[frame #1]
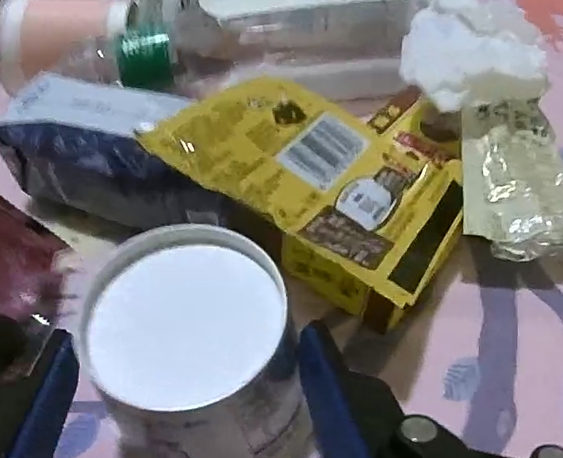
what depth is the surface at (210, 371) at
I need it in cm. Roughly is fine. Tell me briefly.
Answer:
About 10 cm from the camera.
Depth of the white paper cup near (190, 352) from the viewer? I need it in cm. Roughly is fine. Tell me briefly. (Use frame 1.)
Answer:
The depth is 11 cm.
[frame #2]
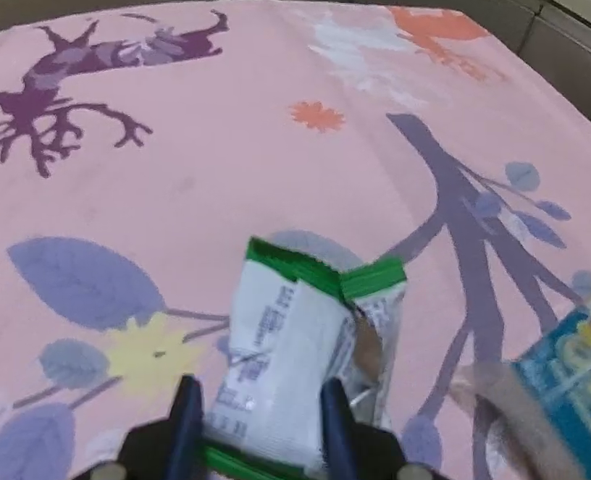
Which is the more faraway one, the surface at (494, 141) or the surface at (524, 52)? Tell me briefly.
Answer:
The surface at (524, 52) is more distant.
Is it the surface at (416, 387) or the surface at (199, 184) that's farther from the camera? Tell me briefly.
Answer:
The surface at (199, 184), I'd say.
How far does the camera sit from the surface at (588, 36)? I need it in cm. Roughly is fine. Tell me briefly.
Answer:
56 cm from the camera.
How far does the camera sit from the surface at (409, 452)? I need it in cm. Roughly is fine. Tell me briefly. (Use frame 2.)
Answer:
Somewhere near 14 cm.
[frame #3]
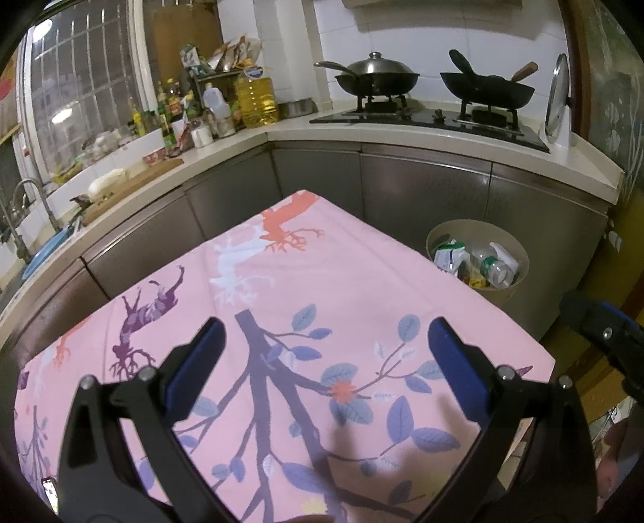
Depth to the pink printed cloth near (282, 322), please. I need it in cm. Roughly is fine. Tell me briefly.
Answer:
Roughly 32 cm from the viewpoint.
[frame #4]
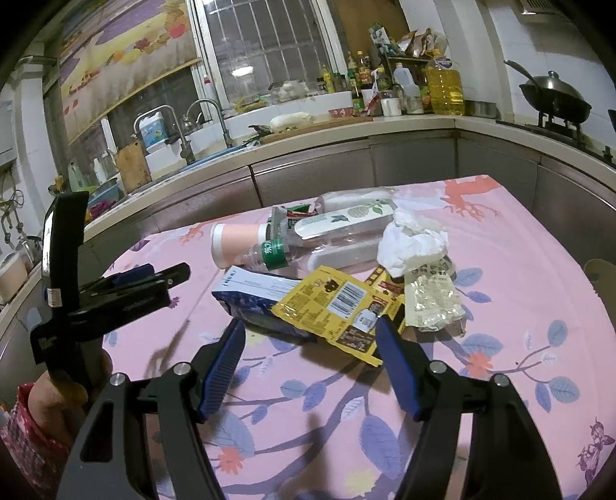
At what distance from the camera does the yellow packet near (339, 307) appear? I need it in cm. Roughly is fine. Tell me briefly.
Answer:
That's 20 cm.
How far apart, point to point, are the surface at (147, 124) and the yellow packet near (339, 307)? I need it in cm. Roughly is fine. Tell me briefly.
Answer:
They're about 136 cm apart.
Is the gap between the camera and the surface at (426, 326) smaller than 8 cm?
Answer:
No
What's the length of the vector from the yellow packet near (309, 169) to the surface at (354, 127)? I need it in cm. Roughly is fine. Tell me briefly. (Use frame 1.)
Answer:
Somewhere around 3 cm.
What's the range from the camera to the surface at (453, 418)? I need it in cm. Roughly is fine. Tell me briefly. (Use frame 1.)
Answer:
14 cm, roughly.
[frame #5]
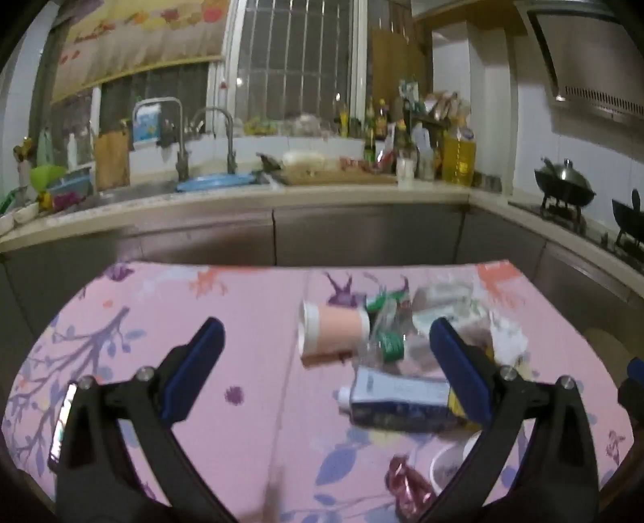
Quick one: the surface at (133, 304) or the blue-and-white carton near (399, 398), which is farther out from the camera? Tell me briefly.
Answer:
The surface at (133, 304) is more distant.
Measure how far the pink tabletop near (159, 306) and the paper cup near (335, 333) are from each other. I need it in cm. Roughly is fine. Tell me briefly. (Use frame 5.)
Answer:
Estimated: 33 cm.
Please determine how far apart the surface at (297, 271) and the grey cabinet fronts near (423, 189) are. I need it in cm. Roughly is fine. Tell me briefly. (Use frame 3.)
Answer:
~45 cm
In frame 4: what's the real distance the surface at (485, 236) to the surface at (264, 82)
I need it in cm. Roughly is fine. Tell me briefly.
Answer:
~128 cm
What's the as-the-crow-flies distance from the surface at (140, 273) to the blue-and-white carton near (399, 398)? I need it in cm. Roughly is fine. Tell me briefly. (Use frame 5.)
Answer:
The distance is about 59 cm.
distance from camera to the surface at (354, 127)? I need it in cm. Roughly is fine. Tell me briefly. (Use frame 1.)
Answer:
Depth: 18 cm.
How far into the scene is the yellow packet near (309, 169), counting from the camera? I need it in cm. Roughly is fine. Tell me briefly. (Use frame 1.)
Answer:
Estimated at 16 cm.
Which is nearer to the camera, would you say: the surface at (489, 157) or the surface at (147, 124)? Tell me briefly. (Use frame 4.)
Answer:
The surface at (489, 157) is the nearer one.
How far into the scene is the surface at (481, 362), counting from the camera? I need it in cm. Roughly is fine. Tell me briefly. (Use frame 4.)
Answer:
15 cm, roughly.
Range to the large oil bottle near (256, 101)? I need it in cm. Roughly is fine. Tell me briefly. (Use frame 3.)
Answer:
That's 93 cm.
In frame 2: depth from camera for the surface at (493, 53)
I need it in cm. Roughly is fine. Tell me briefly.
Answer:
I'd say 44 cm.
